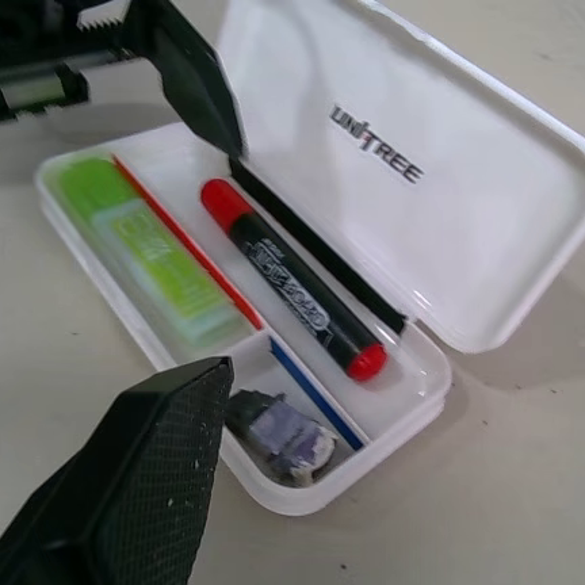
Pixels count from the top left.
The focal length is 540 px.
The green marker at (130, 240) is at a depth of two hundred twenty millimetres.
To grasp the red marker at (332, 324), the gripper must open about sixteen millimetres.
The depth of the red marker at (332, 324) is two hundred nine millimetres.
